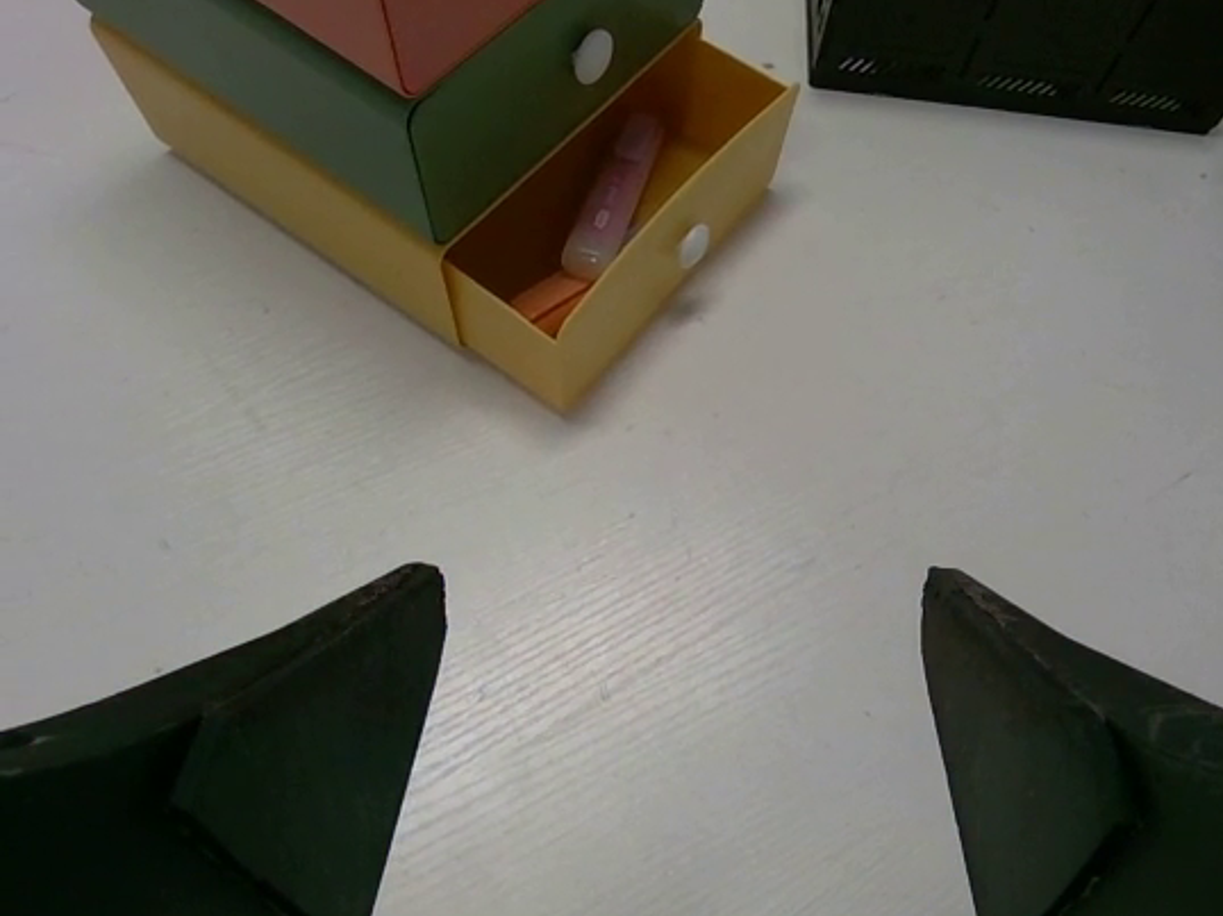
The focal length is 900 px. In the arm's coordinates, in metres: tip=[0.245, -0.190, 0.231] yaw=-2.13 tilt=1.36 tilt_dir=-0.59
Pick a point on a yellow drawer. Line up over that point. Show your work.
Yellow drawer: at (724, 112)
Spot straight below the gripper: (616, 785)
Gap right in the picture ≈ 0.035 m
Gap up in the picture ≈ 0.326 m
Picture right, in the arm's axes = (cos(yaw), sin(yaw)) = (cos(-2.13), sin(-2.13)) = (-0.531, -0.848)
Picture up, in the arm's axes = (-sin(yaw), cos(yaw)) = (0.848, -0.531)
Move = gap right × picture right + gap up × picture up = 0.035 × (-0.531, -0.848) + 0.326 × (0.848, -0.531) = (0.258, -0.203) m
Target = tip + move = (0.245, -0.190) + (0.258, -0.203) = (0.503, -0.393) m
Distance to move = √(0.258² + (-0.203)²) = 0.328 m
Lined up already (within 0.02 m)? 0.328 ≥ 0.02, so no
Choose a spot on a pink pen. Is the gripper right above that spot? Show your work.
Pink pen: at (603, 226)
Spot straight below the gripper: (616, 785)
Gap right in the picture ≈ -0.021 m
Gap up in the picture ≈ 0.245 m
Picture right, in the arm's axes = (cos(yaw), sin(yaw)) = (cos(-2.13), sin(-2.13)) = (-0.531, -0.848)
Picture up, in the arm's axes = (-sin(yaw), cos(yaw)) = (0.848, -0.531)
Move = gap right × picture right + gap up × picture up = -0.021 × (-0.531, -0.848) + 0.245 × (0.848, -0.531) = (0.219, -0.112) m
Target = tip + move = (0.245, -0.190) + (0.219, -0.112) = (0.464, -0.302) m
Distance to move = √(0.219² + (-0.112)²) = 0.246 m
Lined up (within 0.02 m)? 0.246 ≥ 0.02, so no
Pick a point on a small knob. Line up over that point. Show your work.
Small knob: at (594, 55)
Spot straight below the gripper: (616, 785)
Gap right in the picture ≈ -0.028 m
Gap up in the picture ≈ 0.258 m
Picture right, in the arm's axes = (cos(yaw), sin(yaw)) = (cos(-2.13), sin(-2.13)) = (-0.531, -0.848)
Picture up, in the arm's axes = (-sin(yaw), cos(yaw)) = (0.848, -0.531)
Move = gap right × picture right + gap up × picture up = -0.028 × (-0.531, -0.848) + 0.258 × (0.848, -0.531) = (0.234, -0.113) m
Target = tip + move = (0.245, -0.190) + (0.234, -0.113) = (0.479, -0.303) m
Distance to move = √(0.234² + (-0.113)²) = 0.260 m
Lined up already (within 0.02 m)? 0.260 ≥ 0.02, so no
